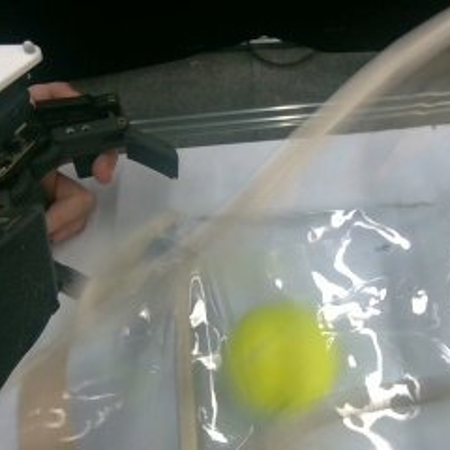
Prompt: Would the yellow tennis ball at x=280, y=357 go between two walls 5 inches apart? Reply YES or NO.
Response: YES

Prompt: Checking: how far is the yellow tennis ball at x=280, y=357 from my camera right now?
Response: The yellow tennis ball at x=280, y=357 sits about 27.5 centimeters away.

